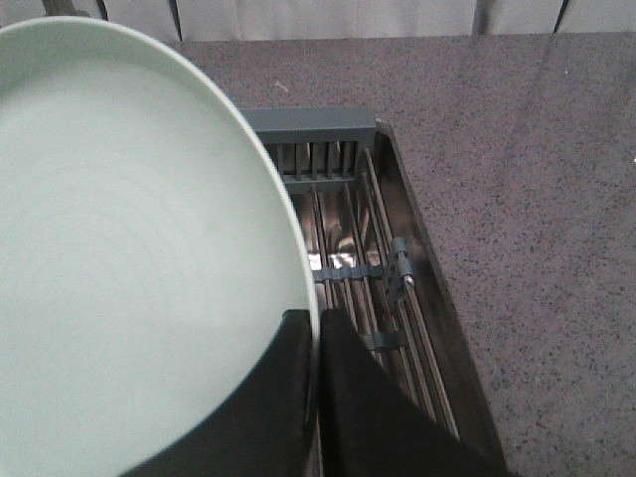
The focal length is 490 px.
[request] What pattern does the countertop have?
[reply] fine speckles
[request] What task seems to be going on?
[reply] moving a plate at a dish rack
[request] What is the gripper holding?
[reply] a white plate
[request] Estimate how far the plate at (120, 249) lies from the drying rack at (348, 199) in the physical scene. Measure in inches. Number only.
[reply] 13.4
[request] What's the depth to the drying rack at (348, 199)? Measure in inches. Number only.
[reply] 18.8
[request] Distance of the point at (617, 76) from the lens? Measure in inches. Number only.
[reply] 21.8
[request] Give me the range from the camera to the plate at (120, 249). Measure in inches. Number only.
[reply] 5.9
